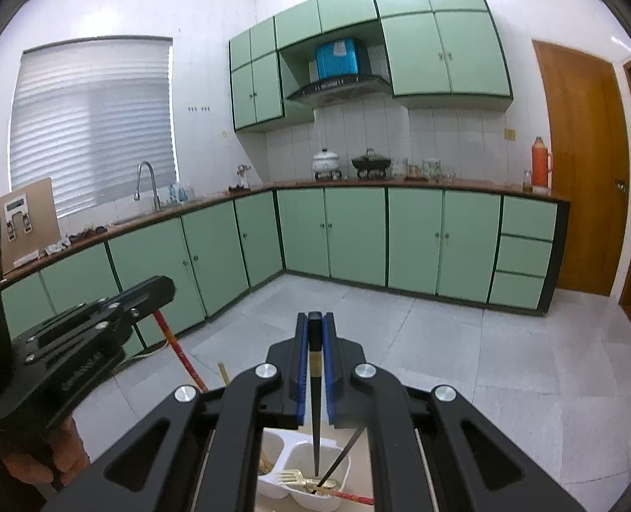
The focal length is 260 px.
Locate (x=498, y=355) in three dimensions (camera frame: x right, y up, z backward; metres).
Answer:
(0.947, -0.512, -1.017)

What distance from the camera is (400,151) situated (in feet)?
6.119

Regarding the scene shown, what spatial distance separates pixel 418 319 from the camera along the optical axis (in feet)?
4.756

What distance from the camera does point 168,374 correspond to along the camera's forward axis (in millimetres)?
1123

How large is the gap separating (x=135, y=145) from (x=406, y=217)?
1.995 m

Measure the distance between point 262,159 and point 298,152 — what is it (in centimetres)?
41.6

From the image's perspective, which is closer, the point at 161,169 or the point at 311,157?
the point at 161,169

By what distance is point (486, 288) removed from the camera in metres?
1.352

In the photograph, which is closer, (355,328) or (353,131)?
(355,328)

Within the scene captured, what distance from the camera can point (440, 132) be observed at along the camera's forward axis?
162.9 cm

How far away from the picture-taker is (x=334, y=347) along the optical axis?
0.093 m

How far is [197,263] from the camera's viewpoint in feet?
4.879

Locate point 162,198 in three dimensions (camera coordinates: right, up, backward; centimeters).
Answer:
(-118.7, 45.3, -172.2)

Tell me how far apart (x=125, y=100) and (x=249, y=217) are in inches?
55.42

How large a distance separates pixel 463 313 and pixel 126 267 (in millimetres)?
1995

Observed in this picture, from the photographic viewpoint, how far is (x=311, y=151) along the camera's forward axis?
2.303m

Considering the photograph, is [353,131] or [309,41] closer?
[309,41]
